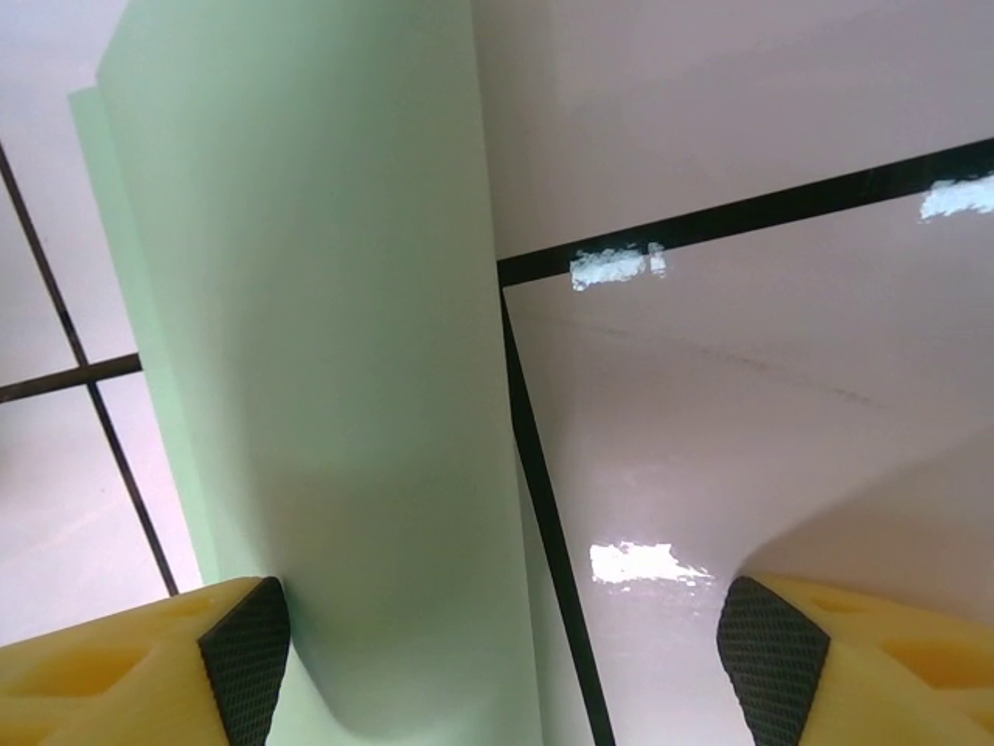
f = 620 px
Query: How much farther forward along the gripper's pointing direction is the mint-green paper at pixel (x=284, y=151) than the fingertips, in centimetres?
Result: 2.8
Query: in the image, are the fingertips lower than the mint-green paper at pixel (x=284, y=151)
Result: yes
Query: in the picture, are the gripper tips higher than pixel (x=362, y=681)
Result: yes
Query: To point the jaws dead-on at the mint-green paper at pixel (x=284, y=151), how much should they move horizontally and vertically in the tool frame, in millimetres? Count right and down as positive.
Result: -34, -62
